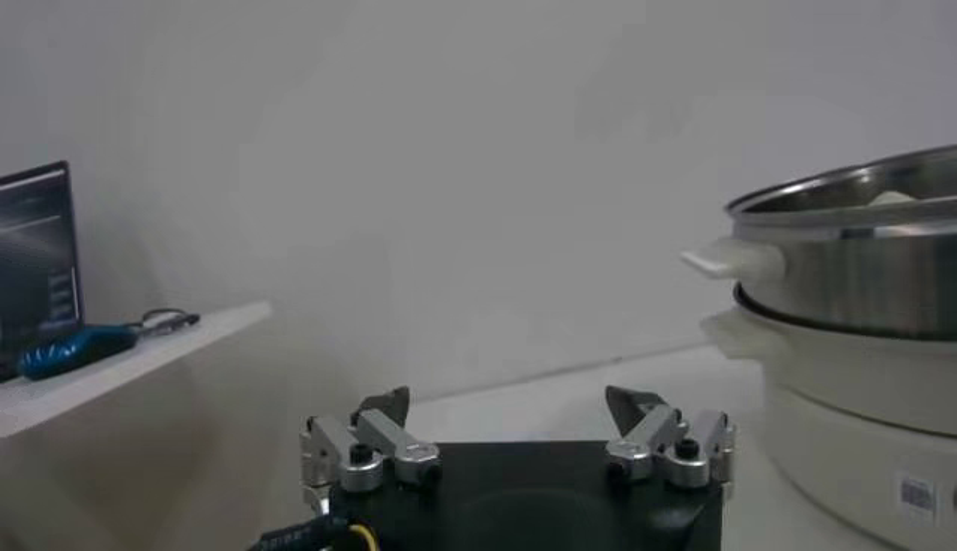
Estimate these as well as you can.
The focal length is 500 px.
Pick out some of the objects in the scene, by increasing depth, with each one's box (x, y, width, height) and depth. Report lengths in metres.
white electric steamer pot: [682, 147, 275, 404]; 0.278 m
blue tool: [18, 325, 121, 55]; 0.440 m
laptop: [0, 162, 84, 218]; 0.661 m

